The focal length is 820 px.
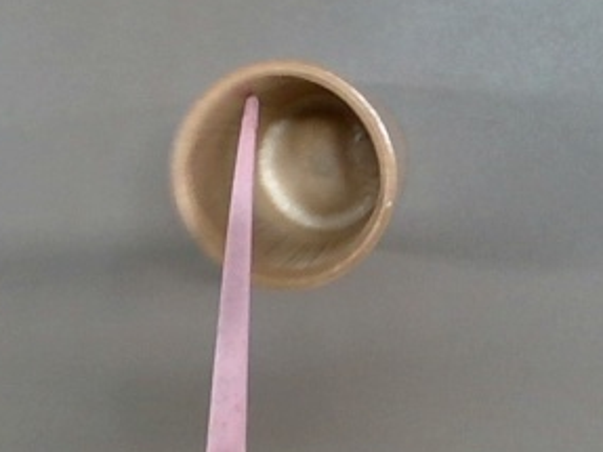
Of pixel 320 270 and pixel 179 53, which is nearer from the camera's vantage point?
pixel 320 270

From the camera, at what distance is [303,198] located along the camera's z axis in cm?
41.8

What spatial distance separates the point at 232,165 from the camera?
1.122ft

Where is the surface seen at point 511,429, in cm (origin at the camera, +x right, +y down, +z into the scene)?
(10.7, 10.4, 41.7)

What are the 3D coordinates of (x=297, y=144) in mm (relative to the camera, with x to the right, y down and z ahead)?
(-2, -41, 415)

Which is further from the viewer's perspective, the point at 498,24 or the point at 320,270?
the point at 498,24

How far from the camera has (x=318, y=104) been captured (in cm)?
40.3

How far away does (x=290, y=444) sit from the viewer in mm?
436

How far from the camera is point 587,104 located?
15.38 inches

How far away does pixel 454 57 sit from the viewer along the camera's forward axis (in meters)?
0.397

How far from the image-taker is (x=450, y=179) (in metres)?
0.405

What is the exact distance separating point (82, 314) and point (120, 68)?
13.5cm

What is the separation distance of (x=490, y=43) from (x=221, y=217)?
0.536 feet

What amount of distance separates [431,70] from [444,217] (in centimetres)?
7.2

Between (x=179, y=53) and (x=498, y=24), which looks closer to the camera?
(x=498, y=24)

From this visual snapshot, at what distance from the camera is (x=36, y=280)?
0.446 metres

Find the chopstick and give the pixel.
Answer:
(227, 350)
